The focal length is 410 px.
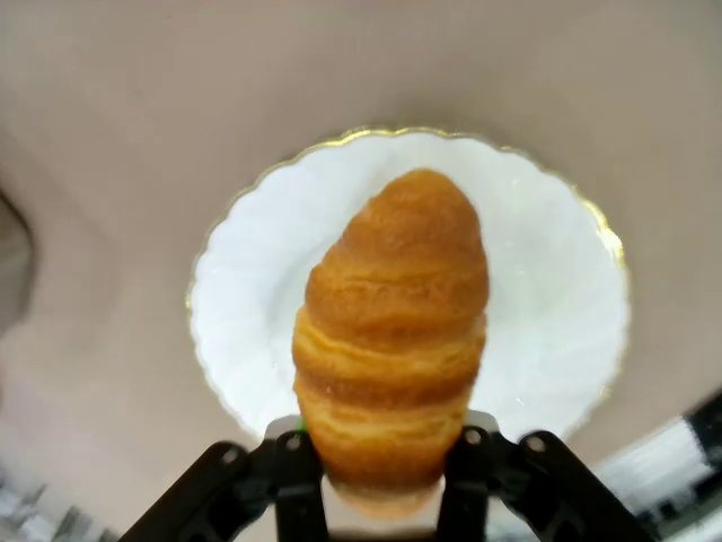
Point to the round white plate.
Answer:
(540, 315)

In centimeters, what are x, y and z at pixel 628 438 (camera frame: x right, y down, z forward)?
(19.4, 11.5, 23.5)

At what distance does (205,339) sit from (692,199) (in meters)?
0.254

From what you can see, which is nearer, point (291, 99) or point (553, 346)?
point (291, 99)

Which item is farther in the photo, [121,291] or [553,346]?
[121,291]

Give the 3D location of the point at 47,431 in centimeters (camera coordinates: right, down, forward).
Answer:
(-34.0, 16.5, 32.5)

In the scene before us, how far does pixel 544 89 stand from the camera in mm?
134

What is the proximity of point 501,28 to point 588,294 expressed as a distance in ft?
0.390

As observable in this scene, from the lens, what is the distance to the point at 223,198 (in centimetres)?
17.2

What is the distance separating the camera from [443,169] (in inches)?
5.68

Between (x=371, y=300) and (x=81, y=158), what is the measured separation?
0.175m

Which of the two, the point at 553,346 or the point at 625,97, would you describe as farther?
the point at 553,346

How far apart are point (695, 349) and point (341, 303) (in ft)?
0.770

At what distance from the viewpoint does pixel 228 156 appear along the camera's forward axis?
0.532 ft

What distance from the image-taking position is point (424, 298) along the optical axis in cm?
9.3

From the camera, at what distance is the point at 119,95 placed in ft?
0.489

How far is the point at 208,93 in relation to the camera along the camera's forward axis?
0.148 m

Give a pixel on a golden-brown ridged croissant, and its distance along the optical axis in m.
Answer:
(394, 328), 0.093 m

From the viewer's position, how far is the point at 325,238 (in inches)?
6.64
